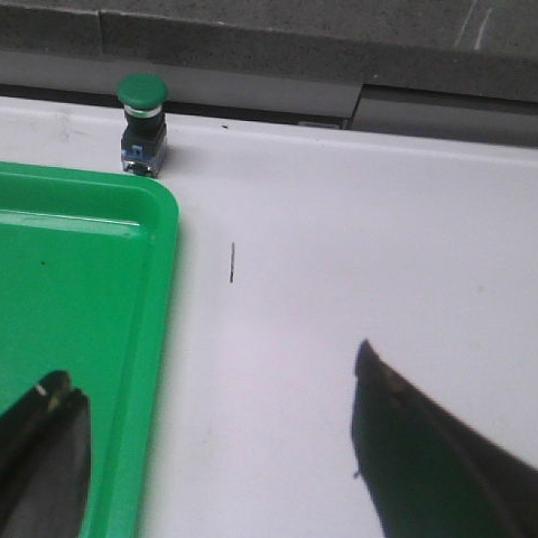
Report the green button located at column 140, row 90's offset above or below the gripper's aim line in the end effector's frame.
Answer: Up 4.2 centimetres.
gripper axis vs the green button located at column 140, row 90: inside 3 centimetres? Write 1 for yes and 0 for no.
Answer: 0
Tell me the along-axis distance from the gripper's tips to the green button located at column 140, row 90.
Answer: Approximately 33.5 centimetres.
